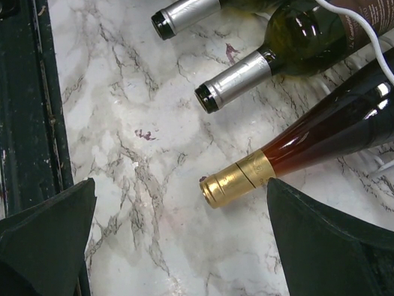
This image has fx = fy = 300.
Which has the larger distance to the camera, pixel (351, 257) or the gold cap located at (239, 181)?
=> the gold cap located at (239, 181)
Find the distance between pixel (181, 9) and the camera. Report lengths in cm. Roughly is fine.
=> 29 cm
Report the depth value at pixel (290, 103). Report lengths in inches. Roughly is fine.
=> 12 in
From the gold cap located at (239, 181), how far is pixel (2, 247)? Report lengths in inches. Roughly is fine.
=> 8 in
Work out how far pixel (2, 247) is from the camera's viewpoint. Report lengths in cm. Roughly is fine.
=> 8 cm
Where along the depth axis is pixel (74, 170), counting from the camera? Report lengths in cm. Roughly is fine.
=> 32 cm
